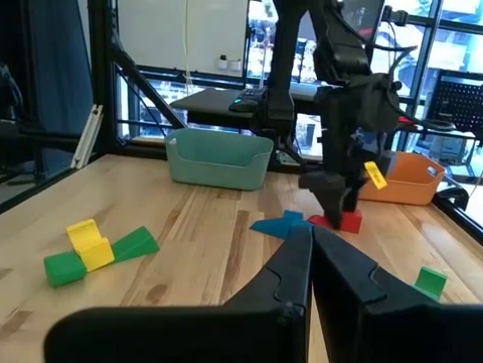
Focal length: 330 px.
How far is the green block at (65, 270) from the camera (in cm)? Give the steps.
Physical size ≈ 3.3 cm
Endpoints: (60, 253), (69, 283)
Size in pixels = √((69 - 60)² + (283 - 253)²) = 31 px
Depth = focal length · physical size / size in pixels = 330 · 3.3 / 31 = 35.1 cm
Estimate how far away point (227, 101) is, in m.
1.265
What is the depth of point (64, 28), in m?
2.314
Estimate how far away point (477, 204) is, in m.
3.273
